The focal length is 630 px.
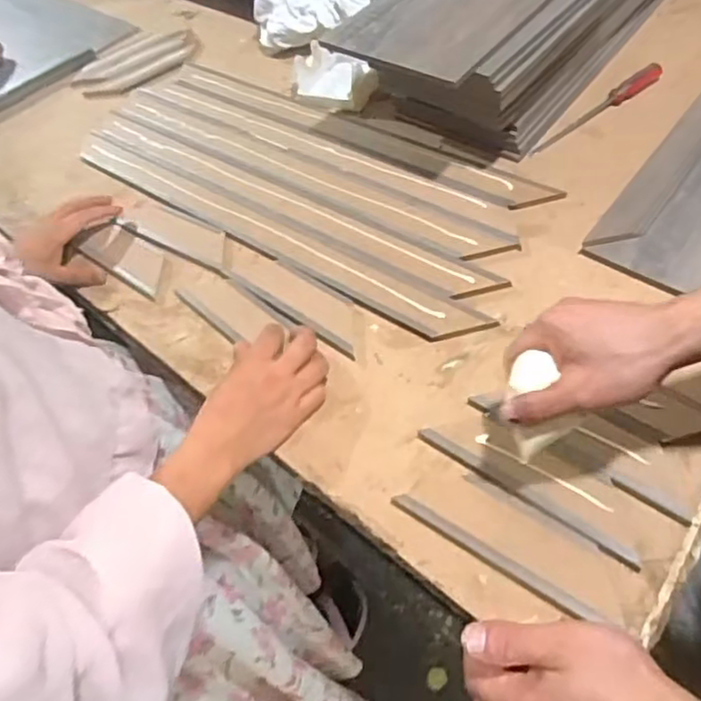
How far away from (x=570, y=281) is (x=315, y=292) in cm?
25.6

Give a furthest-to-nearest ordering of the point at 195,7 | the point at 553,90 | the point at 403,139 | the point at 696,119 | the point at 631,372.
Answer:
the point at 195,7 > the point at 403,139 > the point at 553,90 > the point at 696,119 > the point at 631,372

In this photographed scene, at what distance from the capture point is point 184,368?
0.657m

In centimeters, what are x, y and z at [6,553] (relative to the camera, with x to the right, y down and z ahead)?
(-20.7, 11.7, 49.7)

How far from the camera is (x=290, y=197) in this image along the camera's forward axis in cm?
75.2

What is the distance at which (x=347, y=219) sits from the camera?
70.6 cm

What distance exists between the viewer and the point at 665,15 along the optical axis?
0.763 metres

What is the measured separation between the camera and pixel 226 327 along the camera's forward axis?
0.668 meters

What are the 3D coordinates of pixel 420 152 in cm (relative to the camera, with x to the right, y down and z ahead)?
(8.3, -23.8, 73.7)

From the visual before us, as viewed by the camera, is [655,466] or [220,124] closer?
[655,466]

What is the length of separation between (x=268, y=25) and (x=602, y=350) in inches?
30.95

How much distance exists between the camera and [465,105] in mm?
611

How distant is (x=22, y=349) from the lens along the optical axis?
20.06 inches

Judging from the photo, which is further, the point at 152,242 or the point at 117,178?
the point at 117,178

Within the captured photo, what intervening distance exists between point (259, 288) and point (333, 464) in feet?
0.699

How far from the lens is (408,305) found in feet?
2.037

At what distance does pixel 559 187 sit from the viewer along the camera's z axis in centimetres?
64.7

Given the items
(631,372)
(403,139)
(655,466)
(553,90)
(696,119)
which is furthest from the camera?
(403,139)

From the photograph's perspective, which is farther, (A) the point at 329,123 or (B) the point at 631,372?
(A) the point at 329,123

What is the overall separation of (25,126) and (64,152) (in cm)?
10.7

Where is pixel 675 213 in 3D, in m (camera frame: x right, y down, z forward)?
(0.327, -0.132, 0.576)

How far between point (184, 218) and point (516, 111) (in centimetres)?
40.3

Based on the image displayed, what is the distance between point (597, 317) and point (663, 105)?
45.6 centimetres
